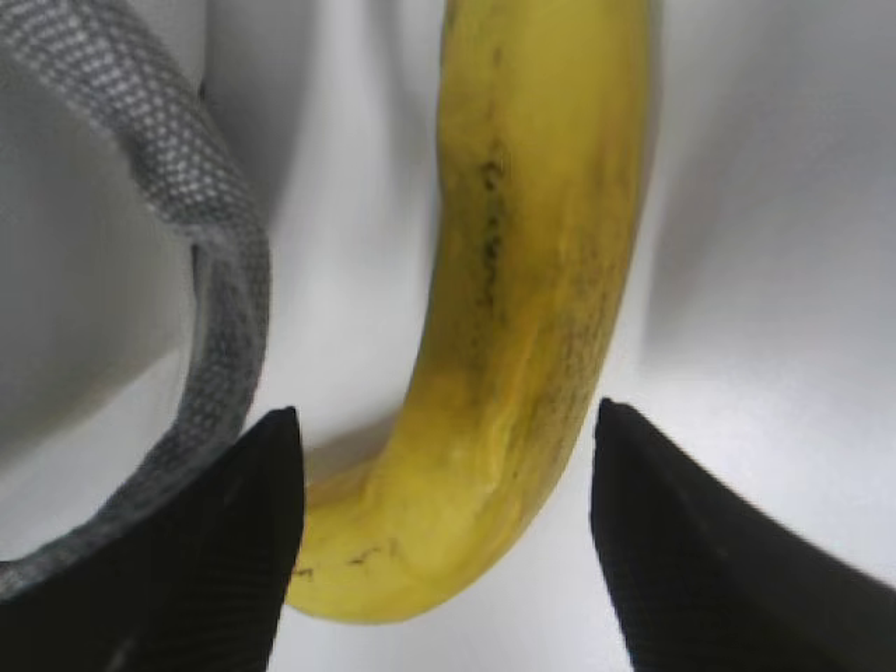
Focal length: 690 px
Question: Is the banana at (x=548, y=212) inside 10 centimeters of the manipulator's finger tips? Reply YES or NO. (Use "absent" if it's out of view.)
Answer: YES

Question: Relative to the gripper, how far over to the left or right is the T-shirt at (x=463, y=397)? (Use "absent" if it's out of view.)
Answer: absent

